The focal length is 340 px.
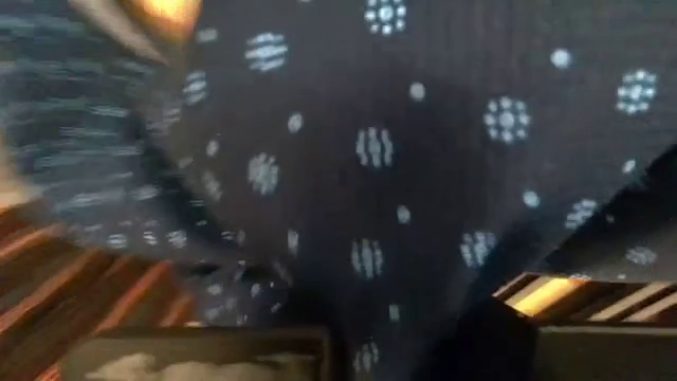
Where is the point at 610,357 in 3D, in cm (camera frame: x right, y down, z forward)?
(2.8, 1.8, 3.6)

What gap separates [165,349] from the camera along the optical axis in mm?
34

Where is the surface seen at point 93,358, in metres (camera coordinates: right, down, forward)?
(-0.026, 0.017, 0.035)

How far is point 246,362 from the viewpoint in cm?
3.5

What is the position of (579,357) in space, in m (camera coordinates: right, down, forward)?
(0.025, 0.018, 0.036)

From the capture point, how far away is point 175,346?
0.034m

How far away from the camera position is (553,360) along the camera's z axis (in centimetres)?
3.6

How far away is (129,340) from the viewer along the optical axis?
34mm

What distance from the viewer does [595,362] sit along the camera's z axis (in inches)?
1.41

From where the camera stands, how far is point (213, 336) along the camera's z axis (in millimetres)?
34

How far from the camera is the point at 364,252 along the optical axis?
2.93 inches

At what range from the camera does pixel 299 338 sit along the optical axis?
34 millimetres
